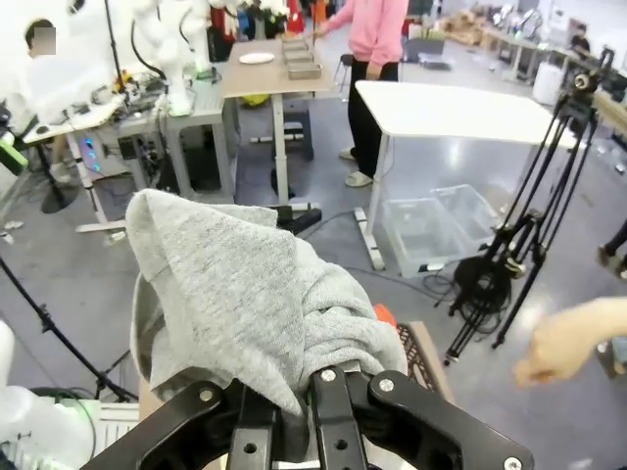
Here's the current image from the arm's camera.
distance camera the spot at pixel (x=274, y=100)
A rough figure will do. 6 feet.
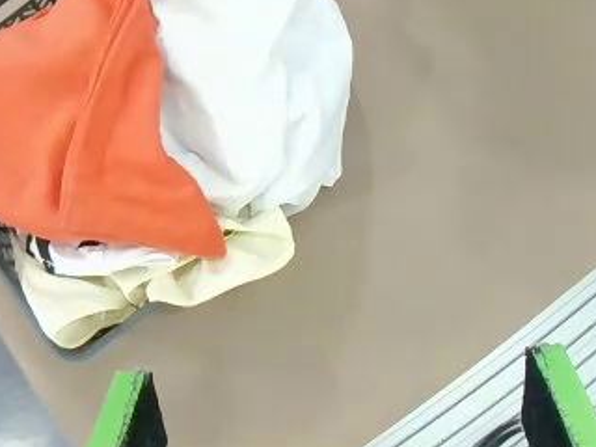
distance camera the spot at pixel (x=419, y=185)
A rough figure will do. 2 feet.
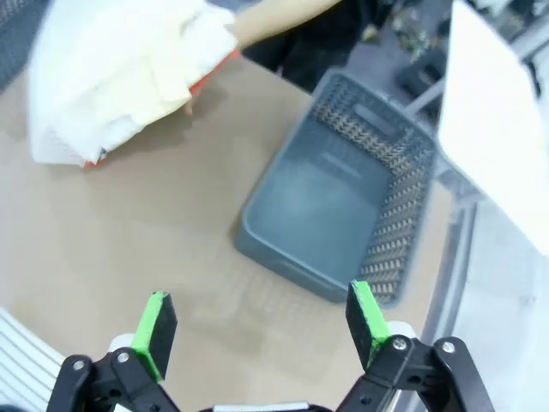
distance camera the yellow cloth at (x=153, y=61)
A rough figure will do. 1 foot.
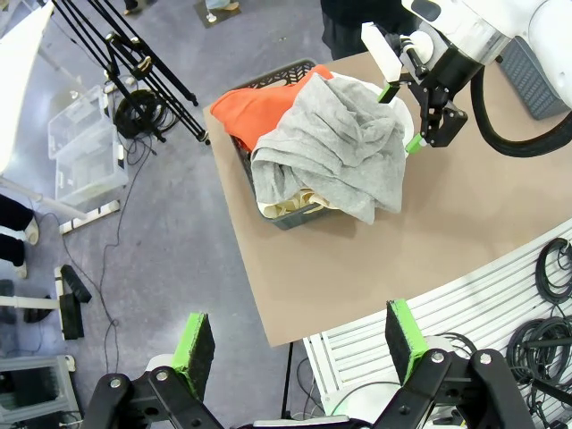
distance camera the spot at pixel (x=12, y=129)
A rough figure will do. 3 feet.
